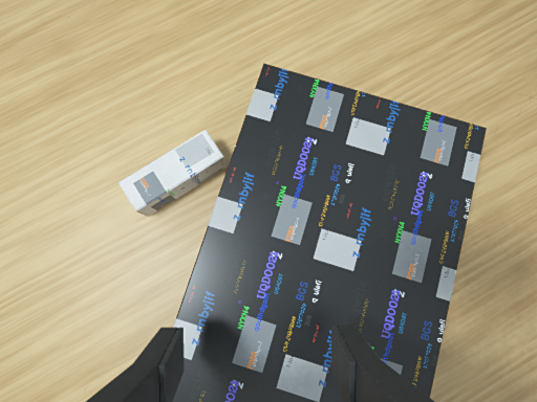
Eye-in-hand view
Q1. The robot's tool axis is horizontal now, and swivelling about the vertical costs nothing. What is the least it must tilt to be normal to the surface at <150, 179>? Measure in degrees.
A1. 90°

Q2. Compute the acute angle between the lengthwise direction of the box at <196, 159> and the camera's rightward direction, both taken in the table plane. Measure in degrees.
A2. 34°

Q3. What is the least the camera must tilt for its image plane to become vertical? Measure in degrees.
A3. 80°

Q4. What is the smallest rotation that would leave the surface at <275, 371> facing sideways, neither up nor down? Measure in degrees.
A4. 90°

